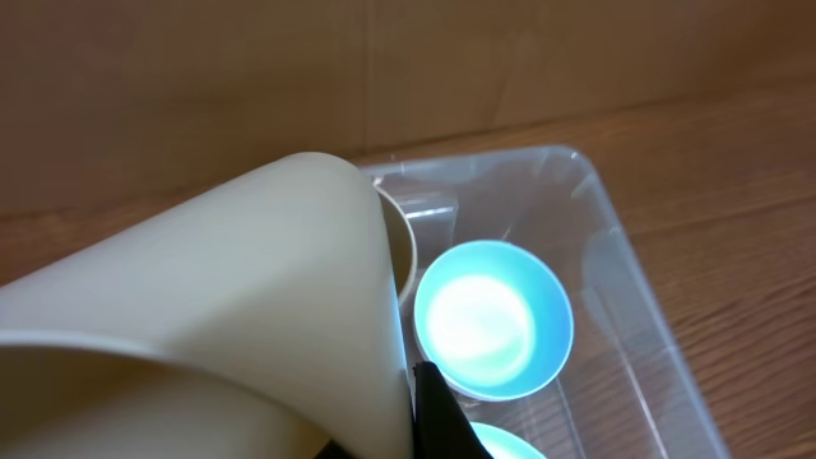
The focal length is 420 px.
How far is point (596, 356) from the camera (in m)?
0.34
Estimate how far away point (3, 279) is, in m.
0.36
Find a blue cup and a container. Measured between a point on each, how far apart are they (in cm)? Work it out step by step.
Blue cup: pixel (494, 330), depth ~ 32.5 cm
Container: pixel (619, 408), depth ~ 35.4 cm
Gap across the image ~ 13.6 cm
Depth gap = 35.4 - 32.5 = 2.9 cm
Total distance = sqrt(gap across the image**2 + depth gap**2) = sqrt(13.6**2 + 2.9**2) = 13.9 cm
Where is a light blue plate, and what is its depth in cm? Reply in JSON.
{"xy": [500, 437], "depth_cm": 30.0}
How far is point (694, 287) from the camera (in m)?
0.41
